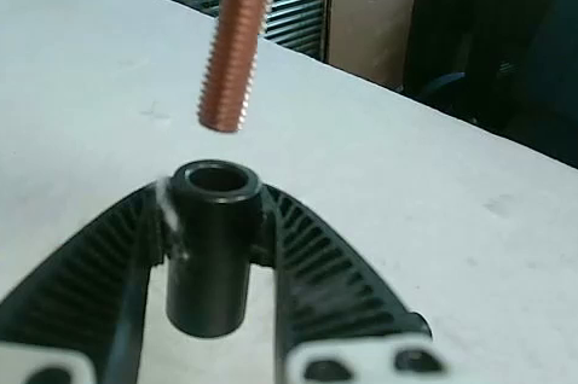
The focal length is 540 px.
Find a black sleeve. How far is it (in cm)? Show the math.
Location: (213, 248)
Endpoints: (210, 159), (227, 335)
Apparent span = √((227 - 210)² + (335 - 159)²) = 177 px
Actual span ≈ 4.2 cm
Distance = focal length · actual span / apparent span = 540 · 4.2 / 177 = 12.8 cm
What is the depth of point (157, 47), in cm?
51.7
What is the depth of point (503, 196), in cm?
37.1
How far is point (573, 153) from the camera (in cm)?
46.2
